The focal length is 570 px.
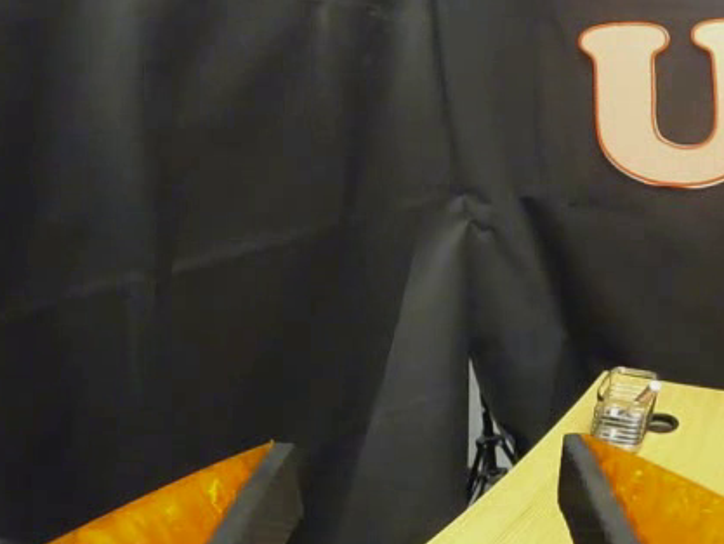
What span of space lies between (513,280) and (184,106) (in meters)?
0.68

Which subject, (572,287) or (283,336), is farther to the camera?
(572,287)

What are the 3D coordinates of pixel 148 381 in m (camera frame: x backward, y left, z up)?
(-0.566, 0.233, -0.139)

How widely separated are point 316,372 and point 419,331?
0.722 ft

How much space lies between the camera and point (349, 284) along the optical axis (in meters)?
0.79

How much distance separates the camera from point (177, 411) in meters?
0.60

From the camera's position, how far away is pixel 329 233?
2.446ft

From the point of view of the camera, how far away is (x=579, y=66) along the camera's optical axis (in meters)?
0.78

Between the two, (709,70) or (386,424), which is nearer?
(709,70)

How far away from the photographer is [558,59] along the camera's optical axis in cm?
80.4

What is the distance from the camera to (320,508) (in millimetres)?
804

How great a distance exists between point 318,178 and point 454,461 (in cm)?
64.7

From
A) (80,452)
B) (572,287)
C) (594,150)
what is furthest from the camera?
(572,287)

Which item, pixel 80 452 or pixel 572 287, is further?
pixel 572 287

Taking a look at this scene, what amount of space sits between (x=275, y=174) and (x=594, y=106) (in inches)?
20.24

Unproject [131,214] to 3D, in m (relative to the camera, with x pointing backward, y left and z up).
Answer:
(-0.528, 0.236, 0.060)

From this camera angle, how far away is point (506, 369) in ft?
3.52

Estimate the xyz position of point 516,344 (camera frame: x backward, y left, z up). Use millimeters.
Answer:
(-1037, -294, -165)

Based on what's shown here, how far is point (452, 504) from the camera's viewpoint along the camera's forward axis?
1013 millimetres

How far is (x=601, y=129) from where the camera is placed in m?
0.78

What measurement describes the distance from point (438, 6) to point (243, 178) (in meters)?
0.54

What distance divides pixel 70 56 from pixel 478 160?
692 millimetres

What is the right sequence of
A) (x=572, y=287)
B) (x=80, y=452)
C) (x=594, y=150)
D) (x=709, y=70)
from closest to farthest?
(x=80, y=452) < (x=709, y=70) < (x=594, y=150) < (x=572, y=287)
